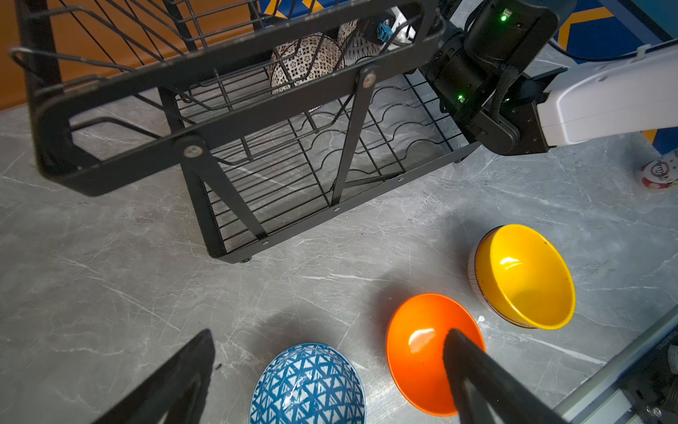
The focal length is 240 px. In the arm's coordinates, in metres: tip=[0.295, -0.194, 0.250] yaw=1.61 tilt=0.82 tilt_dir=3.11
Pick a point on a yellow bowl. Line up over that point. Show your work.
Yellow bowl: at (519, 272)
Spot straight below the gripper: (319, 313)
Gap right in the image ~ 0.264 m
Gap up in the image ~ 0.046 m
Image right, in the arm's axes = (cos(yaw), sin(yaw)) = (cos(1.61), sin(1.61)) = (-0.039, 0.999)
Image up, in the arm's axes = (-sin(yaw), cos(yaw)) = (-0.999, -0.039)
Move = gap right * image right + gap up * image up = 0.264 * (-0.039, 0.999) + 0.046 * (-0.999, -0.039) = (-0.056, 0.262) m
Target = tip + move = (0.295, -0.194) + (-0.056, 0.262) = (0.239, 0.068) m
Length of the move = sqrt((-0.056)**2 + 0.262**2) = 0.268 m
Lined up already (within 0.02 m)? 0.268 >= 0.02, so no
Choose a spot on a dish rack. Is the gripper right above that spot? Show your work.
Dish rack: at (288, 152)
Spot straight below the gripper: (319, 313)
Gap right in the image ~ -0.052 m
Gap up in the image ~ 0.224 m
Image right, in the arm's axes = (cos(yaw), sin(yaw)) = (cos(1.61), sin(1.61)) = (-0.039, 0.999)
Image up, in the arm's axes = (-sin(yaw), cos(yaw)) = (-0.999, -0.039)
Move = gap right * image right + gap up * image up = -0.052 * (-0.039, 0.999) + 0.224 * (-0.999, -0.039) = (-0.222, -0.061) m
Target = tip + move = (0.295, -0.194) + (-0.222, -0.061) = (0.073, -0.255) m
Length of the move = sqrt((-0.222)**2 + (-0.061)**2) = 0.230 m
Lined up (within 0.02 m)? 0.230 >= 0.02, so no
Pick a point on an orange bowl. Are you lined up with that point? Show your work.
Orange bowl: at (424, 318)
Spot straight below the gripper: (319, 313)
Gap right in the image ~ 0.131 m
Gap up in the image ~ -0.005 m
Image right, in the arm's axes = (cos(yaw), sin(yaw)) = (cos(1.61), sin(1.61)) = (-0.039, 0.999)
Image up, in the arm's axes = (-sin(yaw), cos(yaw)) = (-0.999, -0.039)
Move = gap right * image right + gap up * image up = 0.131 * (-0.039, 0.999) + (-0.005) * (-0.999, -0.039) = (0.000, 0.131) m
Target = tip + move = (0.295, -0.194) + (0.000, 0.131) = (0.295, -0.063) m
Length of the move = sqrt(0.000**2 + 0.131**2) = 0.131 m
Lined up (within 0.02 m)? 0.131 >= 0.02, so no
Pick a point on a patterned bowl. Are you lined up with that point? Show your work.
Patterned bowl: at (309, 386)
Spot straight below the gripper: (319, 313)
Gap right in the image ~ -0.011 m
Gap up in the image ~ -0.075 m
Image right, in the arm's axes = (cos(yaw), sin(yaw)) = (cos(1.61), sin(1.61)) = (-0.039, 0.999)
Image up, in the arm's axes = (-sin(yaw), cos(yaw)) = (-0.999, -0.039)
Move = gap right * image right + gap up * image up = -0.011 * (-0.039, 0.999) + (-0.075) * (-0.999, -0.039) = (0.075, -0.008) m
Target = tip + move = (0.295, -0.194) + (0.075, -0.008) = (0.370, -0.202) m
Length of the move = sqrt(0.075**2 + (-0.008)**2) = 0.075 m
Lined up (within 0.02 m)? 0.075 >= 0.02, so no
